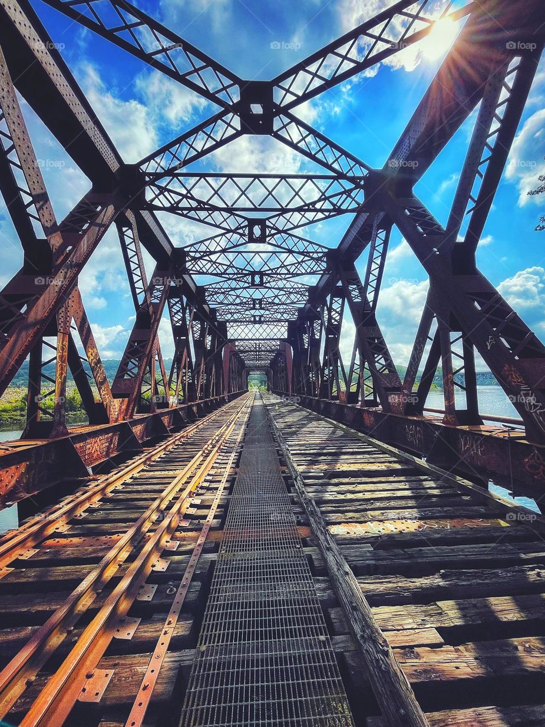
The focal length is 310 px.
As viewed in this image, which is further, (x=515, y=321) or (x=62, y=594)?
(x=515, y=321)

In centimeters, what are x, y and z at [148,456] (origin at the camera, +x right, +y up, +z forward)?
(-261, -197, 664)

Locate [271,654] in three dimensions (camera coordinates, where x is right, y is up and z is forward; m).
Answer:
(-0.01, -1.76, 1.89)

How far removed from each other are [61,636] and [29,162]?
5754 mm

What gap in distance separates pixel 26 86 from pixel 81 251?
2.63 m

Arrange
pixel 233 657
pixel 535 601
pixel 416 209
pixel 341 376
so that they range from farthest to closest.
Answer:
pixel 341 376 → pixel 416 209 → pixel 535 601 → pixel 233 657

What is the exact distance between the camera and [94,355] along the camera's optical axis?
6.18 meters

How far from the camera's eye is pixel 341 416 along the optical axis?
11.8 meters

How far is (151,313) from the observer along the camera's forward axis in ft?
29.9

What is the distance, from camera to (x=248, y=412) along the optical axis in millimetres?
20198

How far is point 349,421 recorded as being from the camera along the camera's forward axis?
34.0 ft

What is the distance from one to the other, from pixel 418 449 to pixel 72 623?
5.80m

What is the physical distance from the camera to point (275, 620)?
2.14 metres

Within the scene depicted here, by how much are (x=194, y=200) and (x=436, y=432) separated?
27.1 ft

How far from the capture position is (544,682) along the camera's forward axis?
1753 mm

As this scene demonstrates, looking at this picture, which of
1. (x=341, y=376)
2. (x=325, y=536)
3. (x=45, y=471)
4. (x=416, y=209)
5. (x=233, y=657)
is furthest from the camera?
(x=341, y=376)

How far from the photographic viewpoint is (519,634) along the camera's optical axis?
2.08 meters

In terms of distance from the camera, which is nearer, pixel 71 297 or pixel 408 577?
pixel 408 577

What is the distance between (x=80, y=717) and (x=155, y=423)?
26.0 feet

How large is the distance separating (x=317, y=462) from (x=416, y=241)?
484cm

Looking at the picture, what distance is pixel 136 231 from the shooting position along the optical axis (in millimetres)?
8777

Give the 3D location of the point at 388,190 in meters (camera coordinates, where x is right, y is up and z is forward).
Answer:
(2.82, 4.20, 7.66)

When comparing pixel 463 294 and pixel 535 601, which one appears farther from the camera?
pixel 463 294
